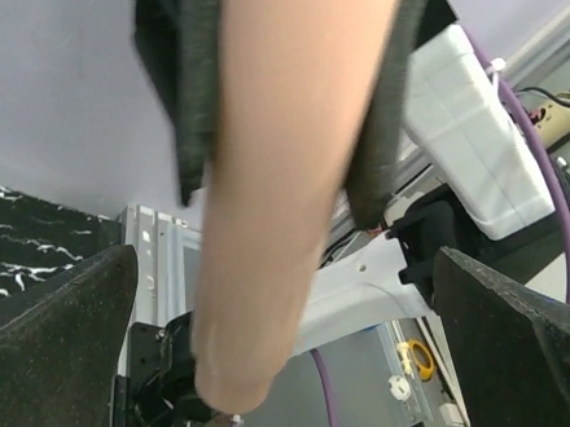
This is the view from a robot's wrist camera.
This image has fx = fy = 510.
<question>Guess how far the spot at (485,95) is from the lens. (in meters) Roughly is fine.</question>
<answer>I'd say 0.29 meters.</answer>
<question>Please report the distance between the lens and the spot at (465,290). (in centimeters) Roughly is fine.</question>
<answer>Looks like 12 centimeters.</answer>
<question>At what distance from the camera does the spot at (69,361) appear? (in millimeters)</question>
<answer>105 millimeters or so.</answer>
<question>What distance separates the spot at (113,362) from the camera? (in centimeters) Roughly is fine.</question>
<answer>Maybe 13 centimeters.</answer>
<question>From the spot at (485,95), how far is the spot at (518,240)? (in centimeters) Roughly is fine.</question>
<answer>About 13 centimeters.</answer>
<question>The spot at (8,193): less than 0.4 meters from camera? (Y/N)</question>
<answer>N</answer>
